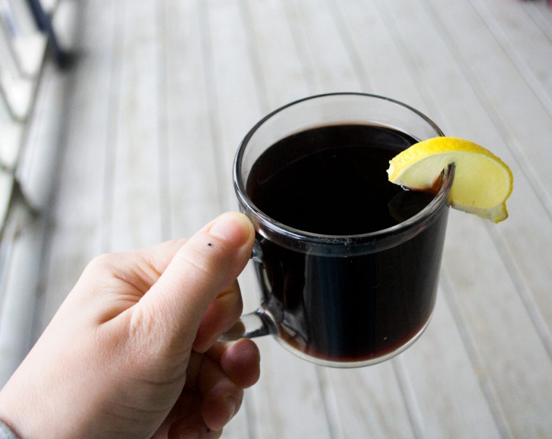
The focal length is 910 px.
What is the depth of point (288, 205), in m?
0.350
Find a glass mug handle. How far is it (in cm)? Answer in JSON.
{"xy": [252, 319], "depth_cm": 39.3}
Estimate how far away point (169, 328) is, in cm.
33.7
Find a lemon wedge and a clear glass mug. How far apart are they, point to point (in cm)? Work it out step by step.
Lemon wedge: at (469, 175), depth ≈ 33.0 cm
Clear glass mug: at (342, 269), depth ≈ 32.2 cm
Offset across the image ≈ 5.8 cm
Depth offset = 33.0 − 32.2 = 0.8 cm
Distance = √(offset across the image² + depth offset²) = √(5.8² + 0.8²) = 5.9 cm
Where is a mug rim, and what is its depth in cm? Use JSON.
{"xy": [337, 237], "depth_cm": 30.9}
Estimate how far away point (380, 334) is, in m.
0.355
